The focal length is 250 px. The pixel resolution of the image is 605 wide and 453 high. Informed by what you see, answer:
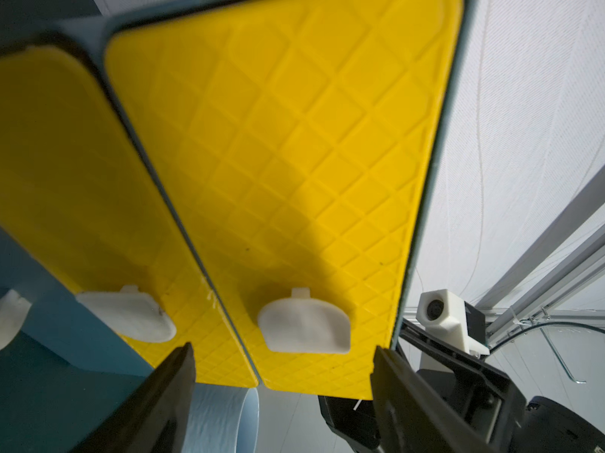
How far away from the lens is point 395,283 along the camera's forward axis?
0.276 feet

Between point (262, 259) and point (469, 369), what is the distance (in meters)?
0.138

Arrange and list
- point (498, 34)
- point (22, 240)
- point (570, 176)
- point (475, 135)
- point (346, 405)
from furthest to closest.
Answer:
point (570, 176) → point (475, 135) → point (498, 34) → point (346, 405) → point (22, 240)

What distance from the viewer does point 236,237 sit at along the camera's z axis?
0.074 m

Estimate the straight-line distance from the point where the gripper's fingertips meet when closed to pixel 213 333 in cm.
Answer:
3.6

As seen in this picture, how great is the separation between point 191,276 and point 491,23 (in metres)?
0.312

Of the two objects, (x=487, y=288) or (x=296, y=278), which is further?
(x=487, y=288)

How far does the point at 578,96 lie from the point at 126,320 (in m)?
0.420

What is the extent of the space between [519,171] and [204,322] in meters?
0.408

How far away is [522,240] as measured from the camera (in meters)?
0.437

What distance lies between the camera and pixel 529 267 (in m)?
0.481

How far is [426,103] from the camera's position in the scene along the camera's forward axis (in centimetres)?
5.1

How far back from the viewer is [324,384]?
0.137 meters

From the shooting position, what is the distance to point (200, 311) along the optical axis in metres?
0.099

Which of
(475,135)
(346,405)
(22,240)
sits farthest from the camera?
(475,135)

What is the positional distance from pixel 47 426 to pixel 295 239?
23.3cm

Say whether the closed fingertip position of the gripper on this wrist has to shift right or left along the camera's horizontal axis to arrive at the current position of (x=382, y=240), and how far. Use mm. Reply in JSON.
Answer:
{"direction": "right", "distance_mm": 29}

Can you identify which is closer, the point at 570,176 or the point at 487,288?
the point at 570,176

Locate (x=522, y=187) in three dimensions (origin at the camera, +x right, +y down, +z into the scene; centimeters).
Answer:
(29.1, -4.9, 36.0)

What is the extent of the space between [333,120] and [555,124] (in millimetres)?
370

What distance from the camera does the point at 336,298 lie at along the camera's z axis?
0.296 ft

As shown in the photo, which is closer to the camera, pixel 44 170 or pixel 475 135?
pixel 44 170

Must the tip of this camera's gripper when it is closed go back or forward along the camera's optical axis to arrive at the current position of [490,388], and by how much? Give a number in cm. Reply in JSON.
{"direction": "forward", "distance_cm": 4.5}

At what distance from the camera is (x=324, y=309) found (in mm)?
85

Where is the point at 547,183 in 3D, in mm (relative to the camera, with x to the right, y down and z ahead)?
(317, -53, 352)

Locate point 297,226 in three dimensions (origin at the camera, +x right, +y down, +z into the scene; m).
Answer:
(-0.002, 0.000, 0.071)

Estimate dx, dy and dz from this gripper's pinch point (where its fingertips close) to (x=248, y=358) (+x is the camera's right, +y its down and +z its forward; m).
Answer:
(-0.021, 0.013, 0.031)
